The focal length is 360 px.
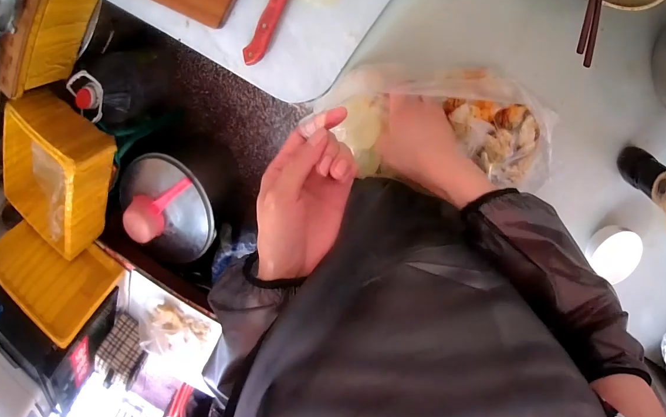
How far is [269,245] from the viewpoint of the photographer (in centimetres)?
26.1

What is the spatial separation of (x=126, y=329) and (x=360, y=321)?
1234 mm

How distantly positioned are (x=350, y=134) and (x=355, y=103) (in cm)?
3.5

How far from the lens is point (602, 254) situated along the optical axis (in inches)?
18.73

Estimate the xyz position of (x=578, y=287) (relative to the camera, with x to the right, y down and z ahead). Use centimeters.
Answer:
(21.6, 7.2, 26.2)

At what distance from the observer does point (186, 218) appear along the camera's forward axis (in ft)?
3.71

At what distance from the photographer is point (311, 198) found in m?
0.30

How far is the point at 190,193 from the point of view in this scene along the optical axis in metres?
1.10

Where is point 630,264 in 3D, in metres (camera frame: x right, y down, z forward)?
(0.518, 0.101, 0.470)

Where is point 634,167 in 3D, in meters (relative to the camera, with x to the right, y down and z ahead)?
(0.442, -0.065, 0.395)

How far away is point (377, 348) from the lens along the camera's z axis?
0.653ft

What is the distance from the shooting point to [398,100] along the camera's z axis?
0.37 meters

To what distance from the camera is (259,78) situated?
0.48 metres

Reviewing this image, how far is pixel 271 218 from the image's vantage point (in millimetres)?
256

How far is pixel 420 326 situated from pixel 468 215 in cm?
13.9
